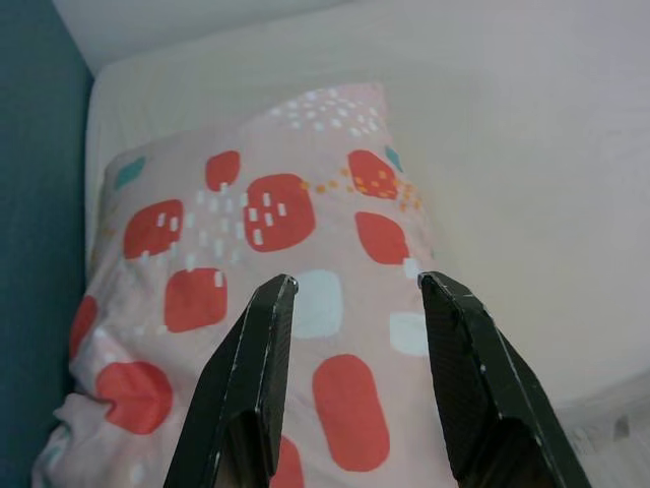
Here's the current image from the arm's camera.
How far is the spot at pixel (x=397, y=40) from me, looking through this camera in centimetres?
approx. 80.1 cm

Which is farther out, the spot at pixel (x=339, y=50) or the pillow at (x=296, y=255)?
the spot at pixel (x=339, y=50)

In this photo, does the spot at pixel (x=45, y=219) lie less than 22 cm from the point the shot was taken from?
no

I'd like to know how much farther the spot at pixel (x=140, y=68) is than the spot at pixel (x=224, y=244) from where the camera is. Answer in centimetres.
approx. 40.8 cm

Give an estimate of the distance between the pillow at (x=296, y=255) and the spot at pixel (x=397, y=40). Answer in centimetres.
approx. 62.4 cm

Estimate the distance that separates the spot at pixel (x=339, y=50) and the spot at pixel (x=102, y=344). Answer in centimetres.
approx. 67.3 cm

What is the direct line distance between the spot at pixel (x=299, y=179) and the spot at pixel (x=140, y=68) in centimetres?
approx. 55.1 cm

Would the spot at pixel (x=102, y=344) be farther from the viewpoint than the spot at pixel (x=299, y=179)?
no

